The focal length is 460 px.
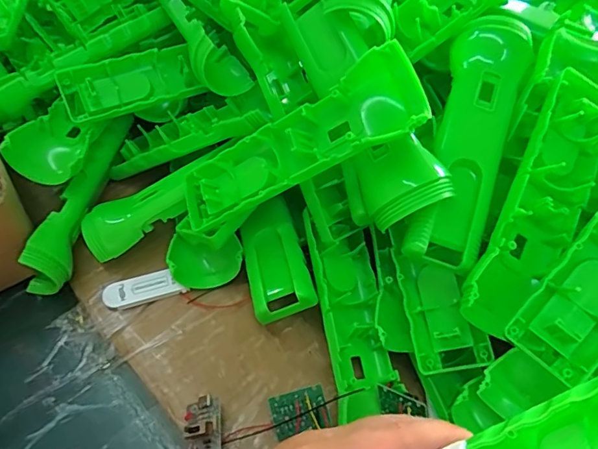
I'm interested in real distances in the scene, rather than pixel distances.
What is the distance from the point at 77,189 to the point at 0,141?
0.184 feet

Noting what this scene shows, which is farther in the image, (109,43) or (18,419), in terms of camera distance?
(109,43)

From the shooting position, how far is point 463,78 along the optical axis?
282 millimetres

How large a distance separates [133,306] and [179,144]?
0.401 ft

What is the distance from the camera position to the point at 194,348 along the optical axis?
0.312 m

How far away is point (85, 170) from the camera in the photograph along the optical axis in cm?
34.4

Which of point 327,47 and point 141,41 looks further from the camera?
point 141,41

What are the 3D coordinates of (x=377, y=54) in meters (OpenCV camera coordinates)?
(0.042, -0.092, 0.246)

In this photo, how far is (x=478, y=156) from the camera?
0.268m

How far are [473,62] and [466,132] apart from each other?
0.046 meters

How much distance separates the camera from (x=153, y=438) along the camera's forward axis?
0.280 meters

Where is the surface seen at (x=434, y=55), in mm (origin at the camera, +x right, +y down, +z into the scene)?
(100, -125, 338)

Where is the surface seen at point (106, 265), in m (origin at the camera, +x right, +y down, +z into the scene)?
(-0.144, 0.031, 0.342)

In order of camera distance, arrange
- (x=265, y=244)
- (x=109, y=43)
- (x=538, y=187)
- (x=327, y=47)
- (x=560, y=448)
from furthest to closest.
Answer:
1. (x=109, y=43)
2. (x=265, y=244)
3. (x=327, y=47)
4. (x=538, y=187)
5. (x=560, y=448)

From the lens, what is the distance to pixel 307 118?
273mm

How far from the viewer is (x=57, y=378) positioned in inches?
11.71

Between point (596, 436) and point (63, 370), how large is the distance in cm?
29.6

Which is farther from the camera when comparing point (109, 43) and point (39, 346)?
point (109, 43)

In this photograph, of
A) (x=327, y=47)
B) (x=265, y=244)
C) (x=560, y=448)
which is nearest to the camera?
(x=560, y=448)

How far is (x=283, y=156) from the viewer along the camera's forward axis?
27.6 centimetres

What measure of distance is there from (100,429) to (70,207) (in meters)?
0.152

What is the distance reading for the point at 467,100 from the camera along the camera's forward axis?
27.7 centimetres

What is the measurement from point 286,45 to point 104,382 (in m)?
0.261
